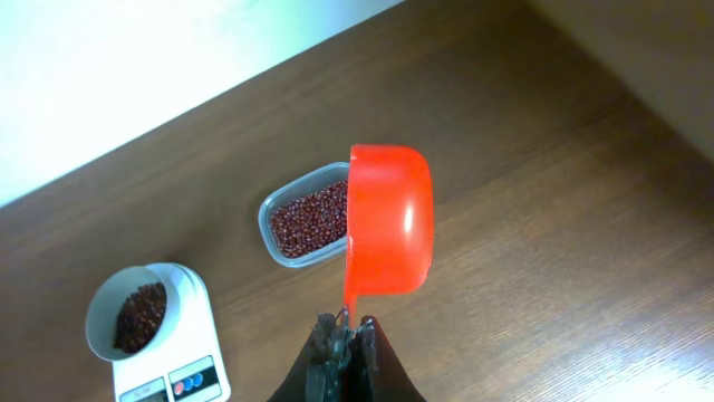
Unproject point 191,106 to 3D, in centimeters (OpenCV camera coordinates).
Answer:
(-32.1, -18.6, 71.2)

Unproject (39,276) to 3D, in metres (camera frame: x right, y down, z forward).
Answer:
(-0.547, 0.132, 0.625)

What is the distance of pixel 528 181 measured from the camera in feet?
1.72

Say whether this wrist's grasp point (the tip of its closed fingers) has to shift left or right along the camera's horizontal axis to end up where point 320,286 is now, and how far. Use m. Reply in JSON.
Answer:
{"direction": "left", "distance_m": 0.047}

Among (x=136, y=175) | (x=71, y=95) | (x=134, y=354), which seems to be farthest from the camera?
(x=136, y=175)

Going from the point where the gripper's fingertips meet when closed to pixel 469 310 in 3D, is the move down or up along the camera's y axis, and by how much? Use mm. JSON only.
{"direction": "down", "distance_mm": 109}

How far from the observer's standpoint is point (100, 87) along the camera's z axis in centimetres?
60.5

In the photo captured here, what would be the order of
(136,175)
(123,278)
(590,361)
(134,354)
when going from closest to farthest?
(590,361), (134,354), (123,278), (136,175)

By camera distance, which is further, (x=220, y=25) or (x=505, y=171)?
(x=220, y=25)

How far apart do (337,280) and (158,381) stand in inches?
10.91

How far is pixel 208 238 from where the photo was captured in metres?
0.59

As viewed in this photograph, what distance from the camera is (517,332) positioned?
450 millimetres

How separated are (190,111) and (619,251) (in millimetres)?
755

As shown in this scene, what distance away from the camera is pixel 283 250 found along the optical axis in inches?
19.31

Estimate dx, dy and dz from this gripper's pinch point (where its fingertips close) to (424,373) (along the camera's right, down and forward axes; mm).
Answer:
(89, 181, 357)

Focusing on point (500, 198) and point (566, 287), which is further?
point (500, 198)

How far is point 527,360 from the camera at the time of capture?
0.44 m

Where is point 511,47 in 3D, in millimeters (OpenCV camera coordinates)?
(276, -268, 629)

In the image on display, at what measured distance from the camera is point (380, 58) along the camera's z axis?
676 mm

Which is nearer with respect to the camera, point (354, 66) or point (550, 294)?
point (550, 294)

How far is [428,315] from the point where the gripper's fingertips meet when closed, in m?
0.41

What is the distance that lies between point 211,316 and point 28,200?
49.9 cm

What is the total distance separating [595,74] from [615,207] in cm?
23.2

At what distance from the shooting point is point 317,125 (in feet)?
2.10

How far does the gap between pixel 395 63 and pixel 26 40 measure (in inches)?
22.18

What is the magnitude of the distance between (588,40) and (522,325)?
0.48m

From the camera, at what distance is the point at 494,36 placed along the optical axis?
0.65 meters
